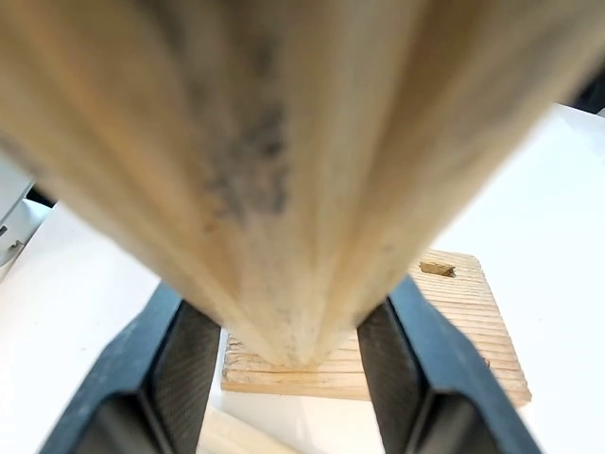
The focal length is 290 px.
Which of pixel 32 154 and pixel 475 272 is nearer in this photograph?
pixel 32 154

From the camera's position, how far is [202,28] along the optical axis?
3.1cm

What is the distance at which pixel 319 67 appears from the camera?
0.034m

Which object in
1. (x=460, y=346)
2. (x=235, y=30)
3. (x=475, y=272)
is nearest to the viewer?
(x=235, y=30)

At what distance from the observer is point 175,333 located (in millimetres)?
62

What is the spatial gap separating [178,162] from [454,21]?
0.038m

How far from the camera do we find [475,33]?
0.108 ft

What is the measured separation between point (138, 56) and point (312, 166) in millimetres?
24

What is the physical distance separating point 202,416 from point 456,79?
0.089 m

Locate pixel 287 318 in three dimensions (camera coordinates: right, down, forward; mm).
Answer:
(-3, 18, 69)

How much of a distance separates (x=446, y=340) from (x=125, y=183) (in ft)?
0.218

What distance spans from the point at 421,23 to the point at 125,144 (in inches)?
1.55

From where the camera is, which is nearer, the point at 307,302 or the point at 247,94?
the point at 247,94

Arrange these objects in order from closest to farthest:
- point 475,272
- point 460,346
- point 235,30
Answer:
point 235,30, point 460,346, point 475,272

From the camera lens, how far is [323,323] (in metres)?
0.073

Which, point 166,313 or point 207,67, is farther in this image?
point 166,313

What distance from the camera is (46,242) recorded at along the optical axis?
22.4 cm

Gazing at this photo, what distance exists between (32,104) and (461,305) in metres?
0.173

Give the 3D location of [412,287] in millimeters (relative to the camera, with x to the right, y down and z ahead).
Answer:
(29, 11, 72)

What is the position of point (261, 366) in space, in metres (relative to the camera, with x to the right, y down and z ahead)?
(-0.016, 0.052, 0.121)

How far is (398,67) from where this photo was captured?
0.034m

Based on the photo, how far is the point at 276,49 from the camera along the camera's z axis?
0.033 metres

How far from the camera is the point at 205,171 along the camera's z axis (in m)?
0.041
